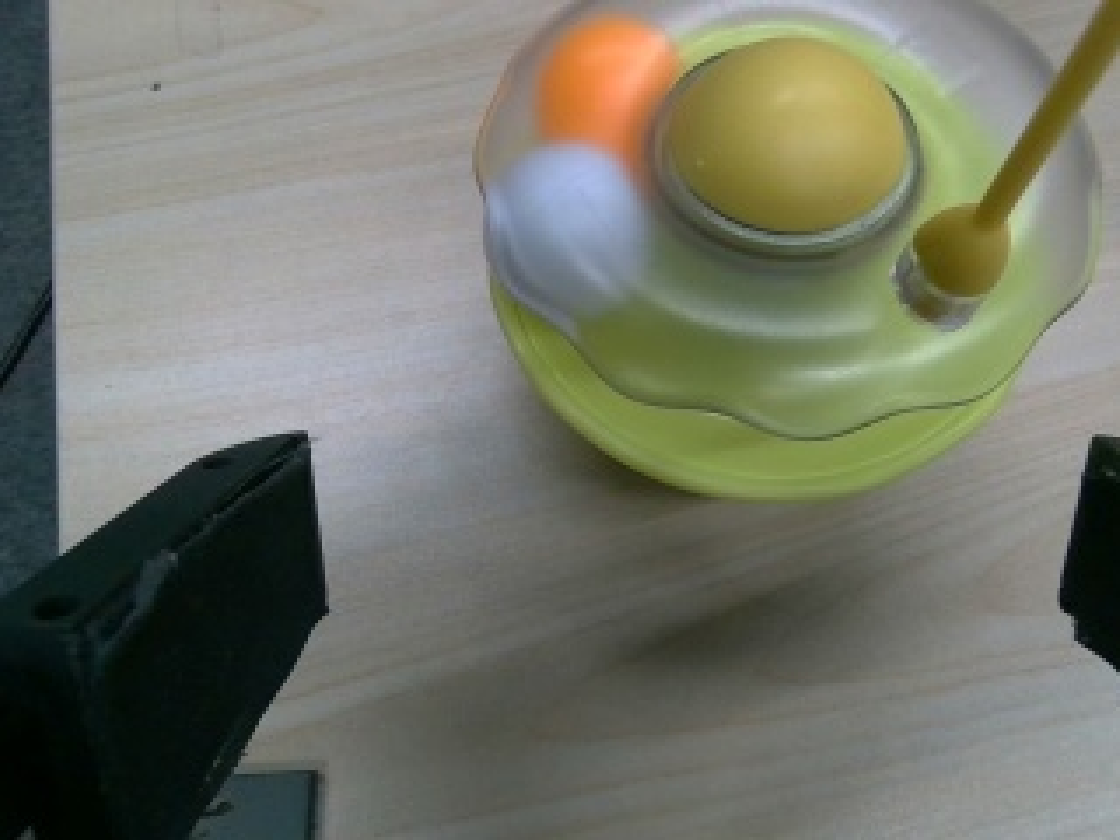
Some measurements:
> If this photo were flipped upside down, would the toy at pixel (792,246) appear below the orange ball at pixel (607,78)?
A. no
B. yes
A.
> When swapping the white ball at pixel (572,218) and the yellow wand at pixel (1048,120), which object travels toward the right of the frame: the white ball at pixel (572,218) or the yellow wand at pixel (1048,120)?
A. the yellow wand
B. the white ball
B.
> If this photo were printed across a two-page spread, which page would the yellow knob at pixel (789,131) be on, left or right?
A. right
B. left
A.
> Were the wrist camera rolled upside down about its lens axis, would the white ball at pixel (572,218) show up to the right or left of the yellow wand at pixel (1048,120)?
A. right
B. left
A.
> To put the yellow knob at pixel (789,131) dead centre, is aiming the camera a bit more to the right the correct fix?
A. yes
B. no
A.
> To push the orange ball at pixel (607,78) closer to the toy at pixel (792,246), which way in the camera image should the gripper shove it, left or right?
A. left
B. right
B.
